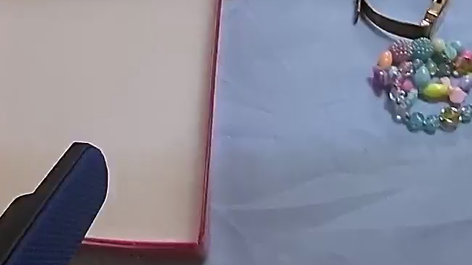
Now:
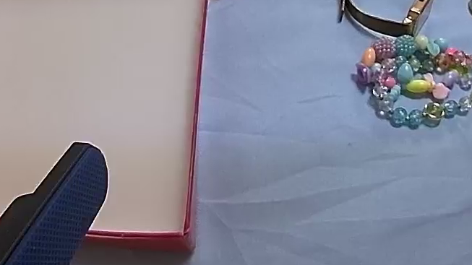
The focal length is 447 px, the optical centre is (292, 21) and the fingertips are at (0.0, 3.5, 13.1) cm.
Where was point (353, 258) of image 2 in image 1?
out of view
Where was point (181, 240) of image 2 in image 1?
[195, 249]
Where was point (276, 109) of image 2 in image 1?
[290, 113]
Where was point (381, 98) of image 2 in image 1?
[398, 102]
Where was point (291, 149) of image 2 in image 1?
[306, 155]
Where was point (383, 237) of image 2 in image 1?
[397, 244]
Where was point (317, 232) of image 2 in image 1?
[331, 240]
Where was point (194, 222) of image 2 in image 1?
[208, 231]
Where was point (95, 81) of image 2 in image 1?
[103, 82]
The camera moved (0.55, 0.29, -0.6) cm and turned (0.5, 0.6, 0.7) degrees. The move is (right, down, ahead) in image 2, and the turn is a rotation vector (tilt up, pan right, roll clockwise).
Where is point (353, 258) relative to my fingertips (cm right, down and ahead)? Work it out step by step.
Same point in image 1: out of view, so can't triangulate
Estimated depth ≈ 18.1 cm
Right of the camera ≈ 2.8 cm
Down from the camera ≈ 10.8 cm
From the fingertips = (right, down, depth) − fingertips = (2.8, 10.8, 18.1) − (0.0, 3.5, 13.1) = (2.8, 7.3, 5.0) cm
Between the fingers? no
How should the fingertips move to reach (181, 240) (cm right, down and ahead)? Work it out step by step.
Same point in image 1: (195, 249)
Lens distortion: noticeable, but triangulation still works here
Corrected for the turn = (195, 249) rotated by (-0.5, -0.6, -0.7) degrees = (192, 256)
Parallax in y = 256 − 240 = 16 px
Pixels from centre = 256 − 21 = 235 px
Depth = (focal length × move down − pixels from centre × move ahead) ÷ parallax = (447 × 0.29 − 235 × (-0.6)) ÷ 16 = (129.63 − (-141)) ÷ 16 = 270.63 ÷ 16 = 16.9 cm
Right of the camera ≈ -4.7 cm
Down from the camera ≈ 9.3 cm
From the fingertips = (right, down, depth) − fingertips = (-4.7, 9.3, 16.9) − (0.0, 3.5, 13.1) = (-4.7, 5.8, 3.8) cm
Between the fingers? no
